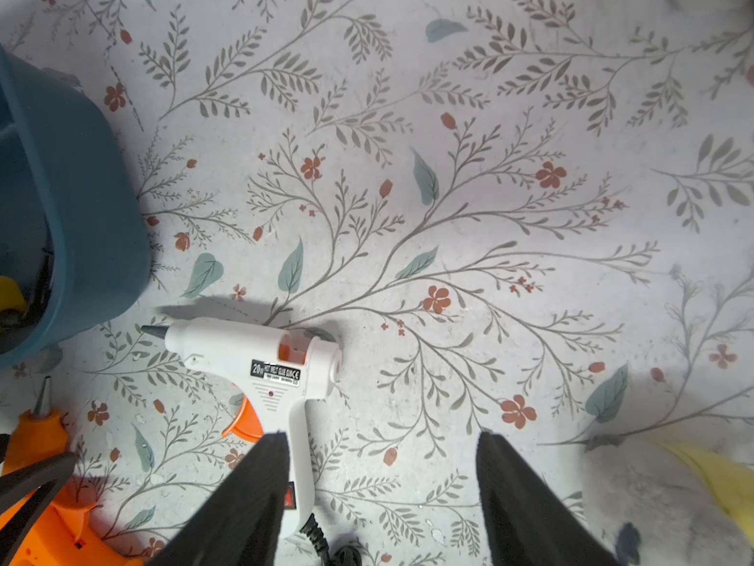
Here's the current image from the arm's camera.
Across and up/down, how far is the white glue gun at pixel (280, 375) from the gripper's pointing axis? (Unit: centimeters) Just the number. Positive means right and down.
[-5.8, 4.4]
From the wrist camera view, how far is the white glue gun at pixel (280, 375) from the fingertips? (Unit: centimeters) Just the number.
10.6
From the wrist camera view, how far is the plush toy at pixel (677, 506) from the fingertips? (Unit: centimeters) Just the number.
13.2
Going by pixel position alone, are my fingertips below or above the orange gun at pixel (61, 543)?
above
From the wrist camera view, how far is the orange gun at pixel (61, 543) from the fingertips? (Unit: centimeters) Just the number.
28.1
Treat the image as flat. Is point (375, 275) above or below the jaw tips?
above
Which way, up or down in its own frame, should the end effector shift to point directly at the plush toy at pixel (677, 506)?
down
